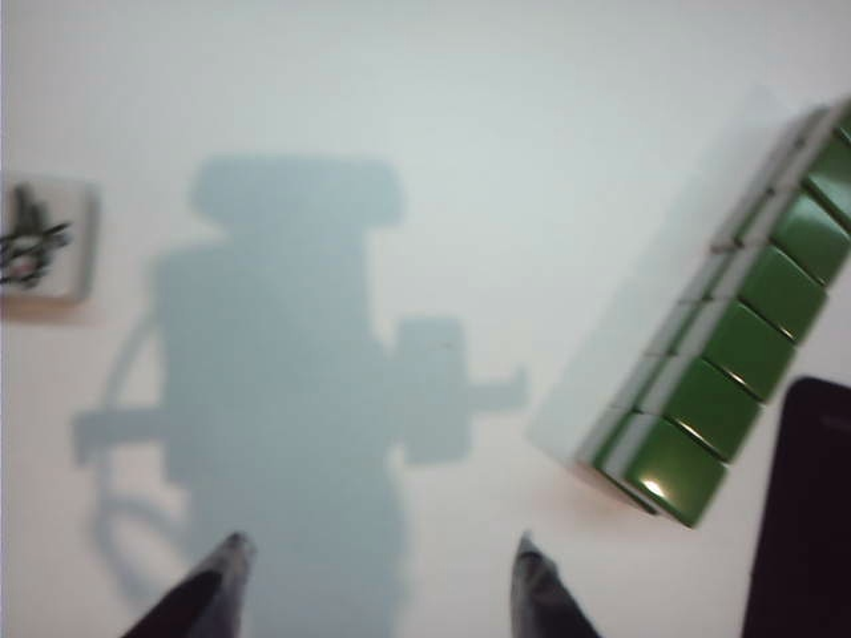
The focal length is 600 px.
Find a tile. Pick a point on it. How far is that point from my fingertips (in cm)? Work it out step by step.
Where the fingertips would meet: at (377, 562), depth ≈ 9.5 cm
Tile: at (689, 392), depth ≈ 27.3 cm
Ahead = object depth - fingertip depth = 27.3 - 9.5 = 17.8 cm
Right of the fingertips ≈ 12.3 cm
Down from the fingertips ≈ -0.5 cm
Distance = √(ahead² + right² + down²) = √(17.8² + 12.3² + (-0.5)²) = 21.6 cm
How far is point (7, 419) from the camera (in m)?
0.236
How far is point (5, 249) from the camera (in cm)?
21.7
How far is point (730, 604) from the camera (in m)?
0.328
